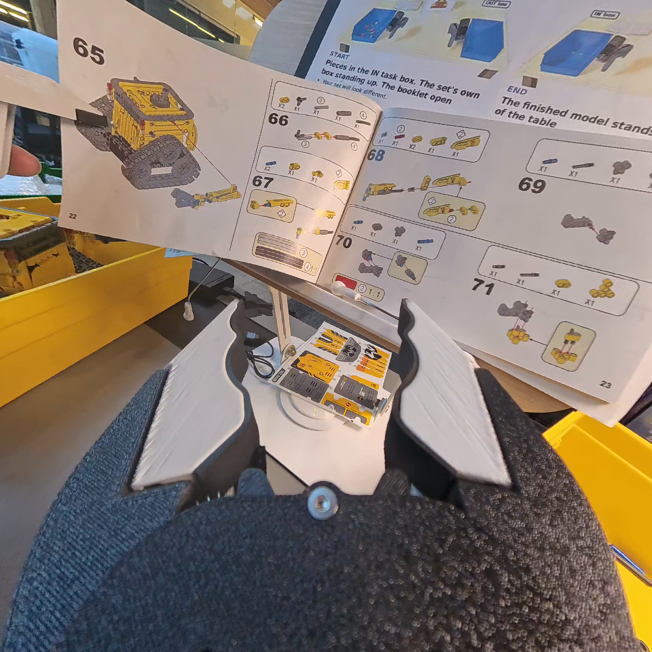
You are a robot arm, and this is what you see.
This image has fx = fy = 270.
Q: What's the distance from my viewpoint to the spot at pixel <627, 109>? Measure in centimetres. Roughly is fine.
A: ~15 cm.
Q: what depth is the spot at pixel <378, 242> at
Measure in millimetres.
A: ~186 mm.
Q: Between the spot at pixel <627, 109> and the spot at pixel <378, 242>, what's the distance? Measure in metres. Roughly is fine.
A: ~0.14 m.
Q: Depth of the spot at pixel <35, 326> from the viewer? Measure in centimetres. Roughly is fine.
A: ~23 cm.
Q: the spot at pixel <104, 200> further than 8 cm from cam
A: Yes.
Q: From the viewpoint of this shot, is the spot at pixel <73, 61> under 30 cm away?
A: Yes.
